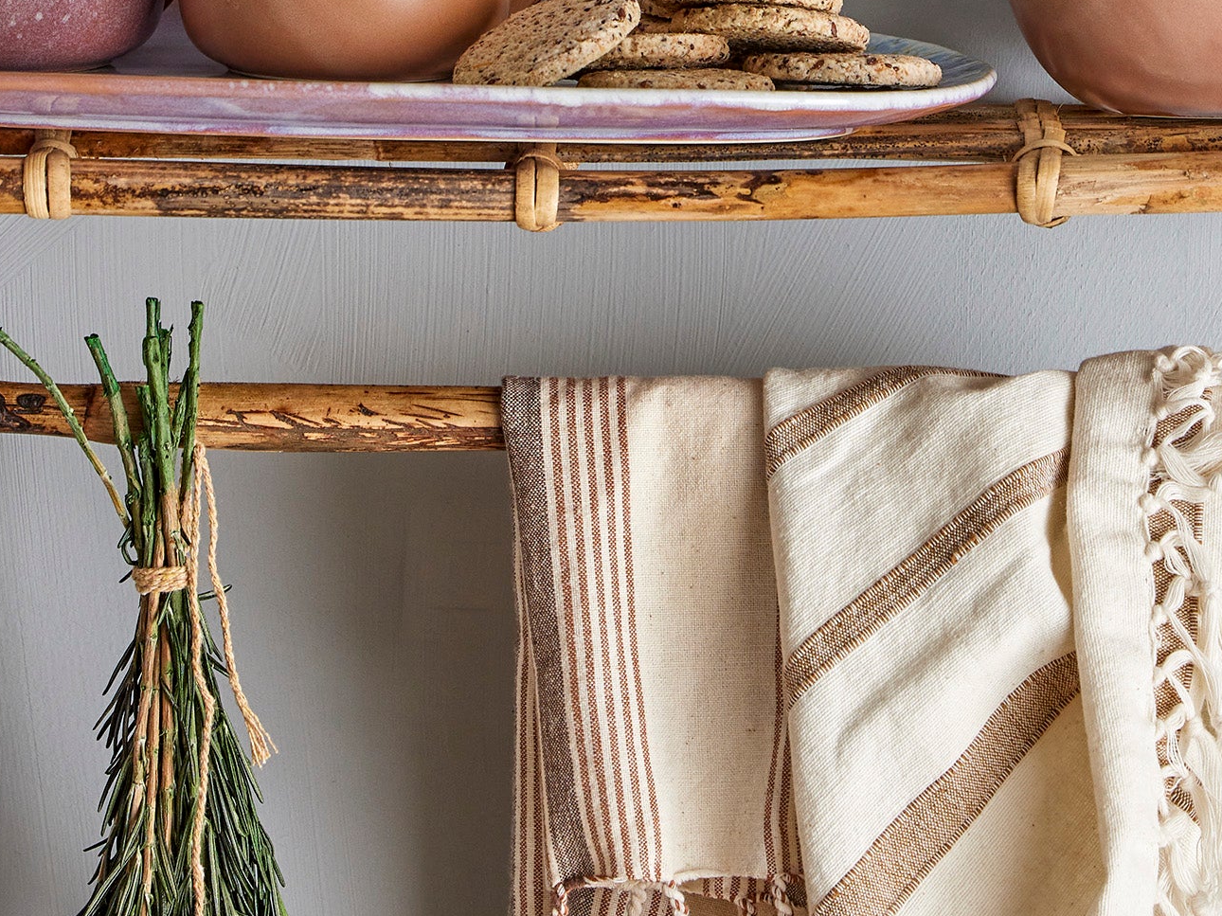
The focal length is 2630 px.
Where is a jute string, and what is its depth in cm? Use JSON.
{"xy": [162, 709], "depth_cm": 81.9}
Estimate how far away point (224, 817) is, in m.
0.837
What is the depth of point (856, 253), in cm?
91.6
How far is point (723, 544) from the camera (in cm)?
83.2
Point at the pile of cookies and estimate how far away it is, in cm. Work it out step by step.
Pixel: (700, 29)
Endpoints: (458, 60), (938, 65)
Size in pixels = √((938 - 458)² + (65 - 60)²) = 480 px
Real size ≈ 13.8 cm
Distance from the camera = focal length · real size / size in pixels = 2630 · 13.8 / 480 = 75.6 cm
